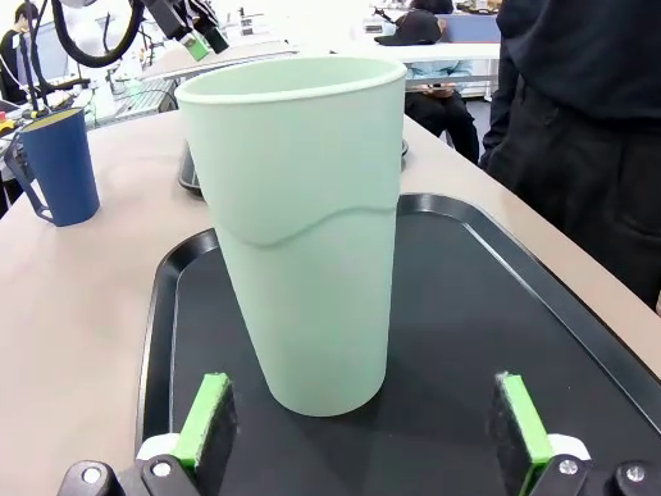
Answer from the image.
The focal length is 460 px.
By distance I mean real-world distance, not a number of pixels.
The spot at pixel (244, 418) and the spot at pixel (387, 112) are 16.9 cm apart.
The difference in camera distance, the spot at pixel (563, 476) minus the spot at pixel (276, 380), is -15.3 cm.
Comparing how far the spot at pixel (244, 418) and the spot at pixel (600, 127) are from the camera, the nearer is the spot at pixel (244, 418).
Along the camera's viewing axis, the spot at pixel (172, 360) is 27.2 cm out.
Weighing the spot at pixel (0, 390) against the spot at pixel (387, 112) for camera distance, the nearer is the spot at pixel (387, 112).
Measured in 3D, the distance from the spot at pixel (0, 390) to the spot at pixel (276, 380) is 21.5 cm.
